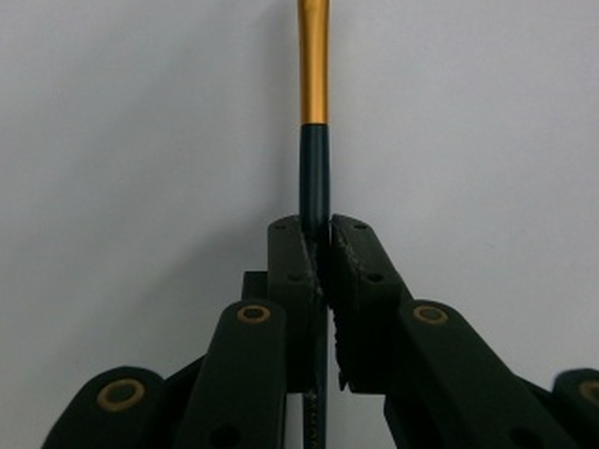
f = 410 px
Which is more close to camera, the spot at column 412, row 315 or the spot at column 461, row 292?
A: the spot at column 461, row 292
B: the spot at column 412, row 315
B
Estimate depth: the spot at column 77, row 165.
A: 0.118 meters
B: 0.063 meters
A
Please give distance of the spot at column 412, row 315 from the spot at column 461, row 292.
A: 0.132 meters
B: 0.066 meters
B
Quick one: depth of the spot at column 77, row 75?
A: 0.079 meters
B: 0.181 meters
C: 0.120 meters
C
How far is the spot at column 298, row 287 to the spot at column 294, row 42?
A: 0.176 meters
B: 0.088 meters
B
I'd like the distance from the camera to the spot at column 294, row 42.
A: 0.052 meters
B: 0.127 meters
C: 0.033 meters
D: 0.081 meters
B
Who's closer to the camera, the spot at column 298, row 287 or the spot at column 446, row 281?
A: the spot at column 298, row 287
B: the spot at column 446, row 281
A
